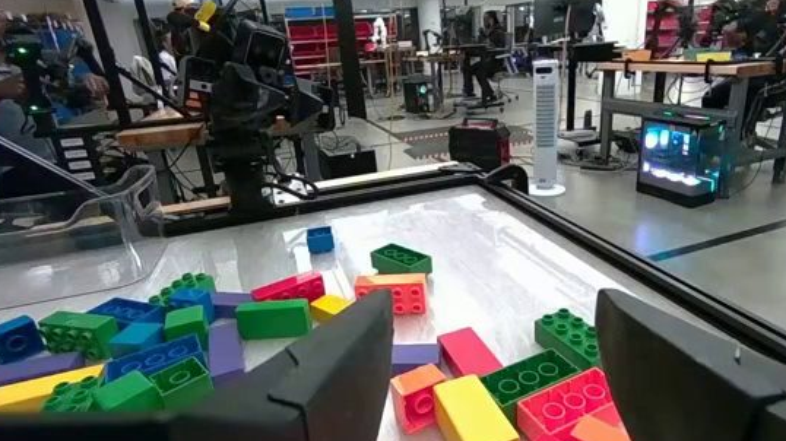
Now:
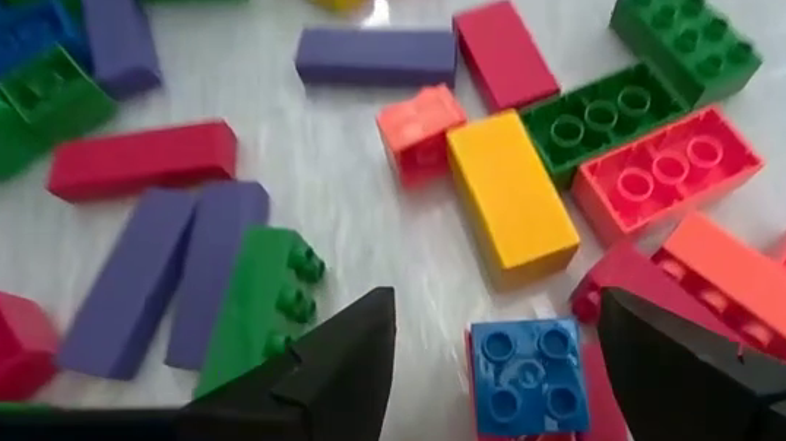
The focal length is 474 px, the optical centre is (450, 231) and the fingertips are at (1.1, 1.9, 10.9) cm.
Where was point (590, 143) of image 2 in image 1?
[523, 391]
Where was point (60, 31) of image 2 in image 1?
[195, 350]
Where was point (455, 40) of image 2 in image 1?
[438, 348]
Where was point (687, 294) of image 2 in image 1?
out of view
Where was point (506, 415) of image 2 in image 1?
out of view
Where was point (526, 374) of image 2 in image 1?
out of view
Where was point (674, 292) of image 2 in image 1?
out of view
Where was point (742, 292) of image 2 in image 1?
out of view
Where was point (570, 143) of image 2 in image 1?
[511, 392]
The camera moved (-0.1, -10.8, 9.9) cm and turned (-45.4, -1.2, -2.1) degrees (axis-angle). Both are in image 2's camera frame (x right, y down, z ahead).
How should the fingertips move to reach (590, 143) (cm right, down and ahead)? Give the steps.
In image 1: (523, 391)
Lens distortion: small
Corrected for the turn = (523, 391) rotated by (45.4, 1.2, 2.1) degrees = (540, -5)
Disparity in y = -5 - 143 = -148 px
Pixels from centre = -5 - 231 = -236 px
Depth = (focal length * move down - pixels from centre * move ahead) / disparity = (474 * (-10.8) - (-236) * 9.9) / (-148) = (-5119.2 - (-2336.4)) / (-148) = -2782.8 / (-148) = 18.8 cm
Right of the camera = (x - centre x) * depth / focal length = (590 - 450) * 18.8 / 474 = 5.6 cm
Down from the camera = (y - centre y) * depth / focal length = (143 - 231) * 18.8 / 474 = -3.5 cm
From the fingertips = (right, down, depth) - fingertips = (5.6, -3.5, 18.8) - (1.1, 1.9, 10.9) = (4.5, -5.4, 7.9) cm
Between the fingers? no
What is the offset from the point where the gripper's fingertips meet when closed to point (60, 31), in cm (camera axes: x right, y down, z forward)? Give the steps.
In image 1: (195, 350)
Lens distortion: small
Corrected for the turn = (195, 350) rotated by (45.4, 1.2, 2.1) degrees = (176, -68)
Disparity in x = 176 - 60 = 116 px
Pixels from centre = 176 - 450 = -274 px
Depth = (focal length * move right - pixels from centre * move ahead) / disparity = (474 * (-0.1) - (-274) * 9.9) / 116 = (-47.4 - (-2712.6)) / 116 = 2665.2 / 116 = 23.0 cm
Right of the camera: about -19.2 cm
Down from the camera: about -9.8 cm
From the fingertips = (right, down, depth) - fingertips = (-19.2, -9.8, 23.0) - (1.1, 1.9, 10.9) = (-20.3, -11.7, 12.1) cm
Between the fingers? no
